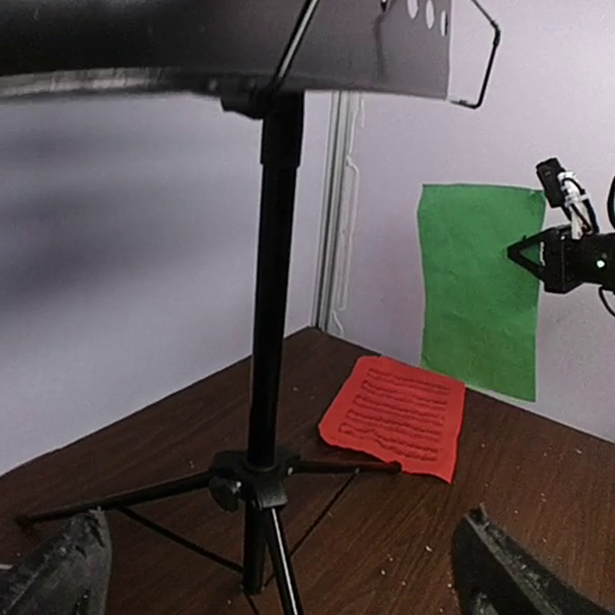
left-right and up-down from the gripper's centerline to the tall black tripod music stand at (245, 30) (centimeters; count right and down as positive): [-1.2, -11.0]
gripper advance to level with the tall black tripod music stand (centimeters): 9.6
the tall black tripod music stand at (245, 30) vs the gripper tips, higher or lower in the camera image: higher
